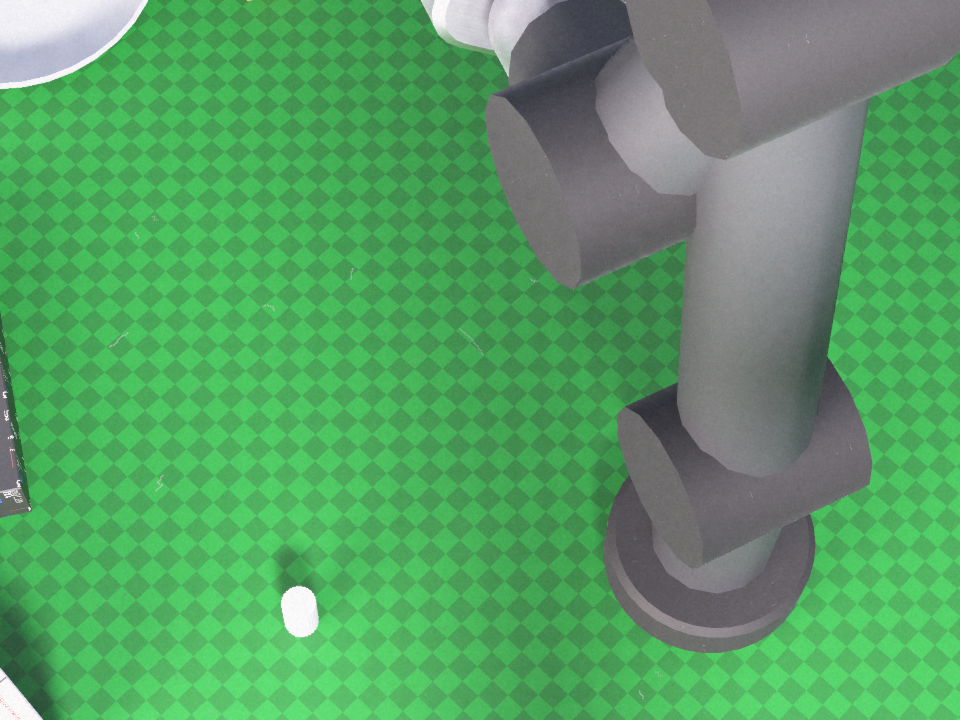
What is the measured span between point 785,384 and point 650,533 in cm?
23.1

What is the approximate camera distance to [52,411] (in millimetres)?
1183

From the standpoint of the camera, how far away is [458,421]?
1186 millimetres

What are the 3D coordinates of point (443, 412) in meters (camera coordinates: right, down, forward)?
(-0.020, 0.029, 1.188)

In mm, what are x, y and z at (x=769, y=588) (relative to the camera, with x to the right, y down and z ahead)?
(152, 120, 1112)

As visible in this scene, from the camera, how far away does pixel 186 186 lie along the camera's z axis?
4.086 ft

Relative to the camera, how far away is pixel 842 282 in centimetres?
122.9

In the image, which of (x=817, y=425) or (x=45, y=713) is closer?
(x=817, y=425)

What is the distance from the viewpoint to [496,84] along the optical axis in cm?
128.0

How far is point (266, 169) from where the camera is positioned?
4.106ft

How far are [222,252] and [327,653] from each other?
0.249 meters

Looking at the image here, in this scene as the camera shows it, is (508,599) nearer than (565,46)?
No

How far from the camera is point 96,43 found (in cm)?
126.6

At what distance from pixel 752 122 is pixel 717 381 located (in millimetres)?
213

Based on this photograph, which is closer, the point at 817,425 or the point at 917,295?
the point at 817,425

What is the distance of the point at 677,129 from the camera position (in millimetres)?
786

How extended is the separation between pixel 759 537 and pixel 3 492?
40.4cm

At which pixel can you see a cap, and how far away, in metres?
(300, 611), 1.106 metres
